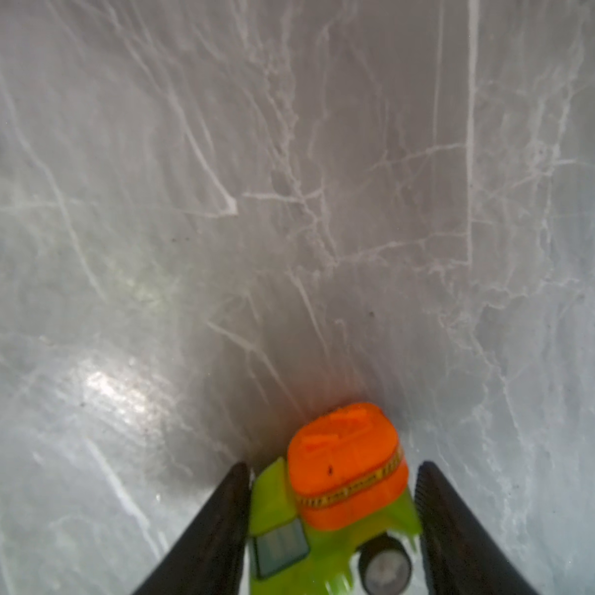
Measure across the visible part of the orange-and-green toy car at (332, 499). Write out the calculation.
True size ≈ 4.1 cm
Opposite edges: (251, 499), (412, 499)
Size in the image = 412 − 251 = 161 px
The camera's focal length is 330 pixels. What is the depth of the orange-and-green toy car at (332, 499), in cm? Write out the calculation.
Distance = focal length × true size / size in the image = 330 × 4.1 / 161 = 8.4 cm
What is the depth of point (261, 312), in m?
0.090
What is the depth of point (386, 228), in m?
0.093
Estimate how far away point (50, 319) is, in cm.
7.9
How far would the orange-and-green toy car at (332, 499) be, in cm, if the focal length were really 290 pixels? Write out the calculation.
Distance = focal length × true size / size in the image = 290 × 4.1 / 161 = 7.4 cm
